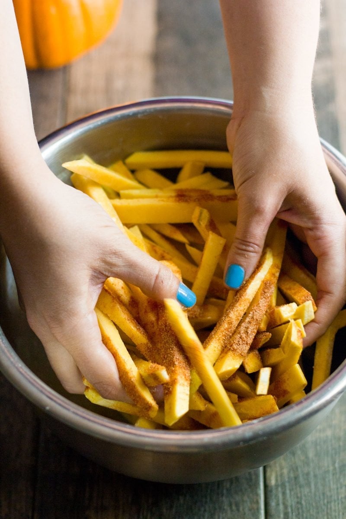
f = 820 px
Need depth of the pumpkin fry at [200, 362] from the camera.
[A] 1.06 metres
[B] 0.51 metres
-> B
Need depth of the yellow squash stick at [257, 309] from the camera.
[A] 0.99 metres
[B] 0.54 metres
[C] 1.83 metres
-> B
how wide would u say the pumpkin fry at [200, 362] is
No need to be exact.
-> 0.01 metres
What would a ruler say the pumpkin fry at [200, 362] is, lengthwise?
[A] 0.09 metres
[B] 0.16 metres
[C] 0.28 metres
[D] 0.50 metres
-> A
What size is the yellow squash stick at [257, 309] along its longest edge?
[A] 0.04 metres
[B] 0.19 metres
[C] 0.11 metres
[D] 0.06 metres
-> C
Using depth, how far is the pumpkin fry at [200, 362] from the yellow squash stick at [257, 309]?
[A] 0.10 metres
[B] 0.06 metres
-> B
